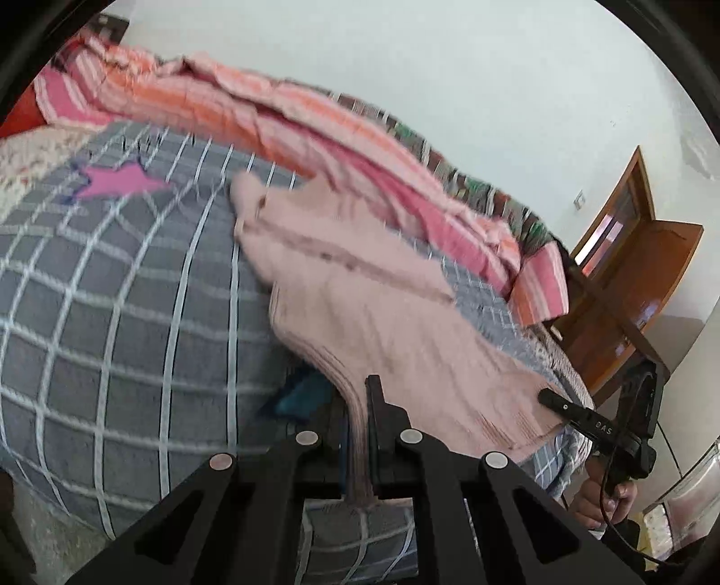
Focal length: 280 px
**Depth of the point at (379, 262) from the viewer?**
The distance between the lens and the point at (379, 262) is 388 millimeters.

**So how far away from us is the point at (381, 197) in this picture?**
Along the camera's viewing axis, the point at (381, 197) is 571 millimeters out.

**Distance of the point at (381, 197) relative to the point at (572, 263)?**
Measured point to point, the point at (572, 263) and the point at (381, 197) are 756 millimeters apart.

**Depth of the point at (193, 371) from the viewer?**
Along the camera's viewing axis, the point at (193, 371) is 147 millimeters out.

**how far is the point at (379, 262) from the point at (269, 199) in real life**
The straight-line distance between the point at (269, 199) and the point at (379, 262) is 176 millimeters.

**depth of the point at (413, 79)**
In camera coordinates, the point at (413, 79) has a depth of 597 millimeters.

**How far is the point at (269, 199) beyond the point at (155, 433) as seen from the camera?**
The difference in camera distance, the point at (269, 199) minus the point at (155, 433), is 214 millimeters.

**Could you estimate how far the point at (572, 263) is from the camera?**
The estimated depth of the point at (572, 263) from the camera is 764 millimeters.

